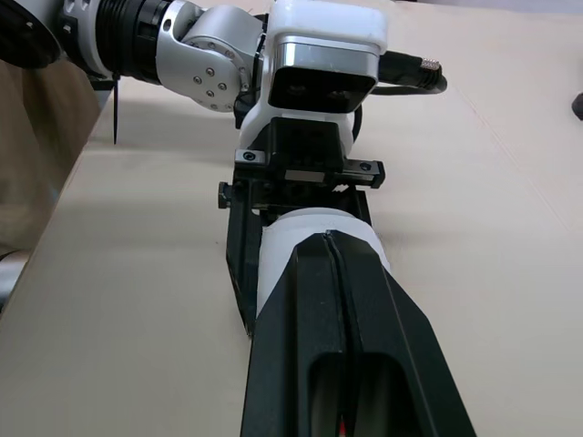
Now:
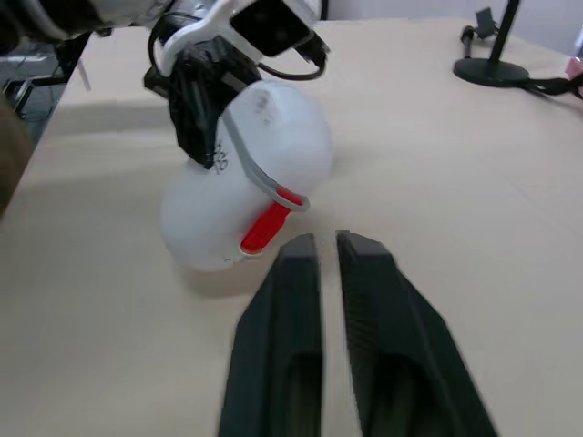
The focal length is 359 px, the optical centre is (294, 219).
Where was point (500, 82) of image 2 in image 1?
out of view
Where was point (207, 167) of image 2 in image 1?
moved
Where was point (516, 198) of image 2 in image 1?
out of view
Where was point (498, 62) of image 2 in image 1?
out of view
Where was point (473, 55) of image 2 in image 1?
out of view
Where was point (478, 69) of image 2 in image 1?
out of view
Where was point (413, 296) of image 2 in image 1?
on the gripper
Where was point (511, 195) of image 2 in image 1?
out of view
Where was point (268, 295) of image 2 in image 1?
on the gripper
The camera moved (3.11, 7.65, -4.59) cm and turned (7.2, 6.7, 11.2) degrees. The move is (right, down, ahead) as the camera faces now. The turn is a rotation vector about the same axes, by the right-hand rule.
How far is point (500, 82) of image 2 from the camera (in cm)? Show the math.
Same point in image 1: out of view, so can't triangulate
Estimated depth ≈ 46.1 cm
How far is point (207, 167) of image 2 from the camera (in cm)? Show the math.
Same point in image 1: it moved, so can't triangulate
Estimated depth ≈ 17.7 cm
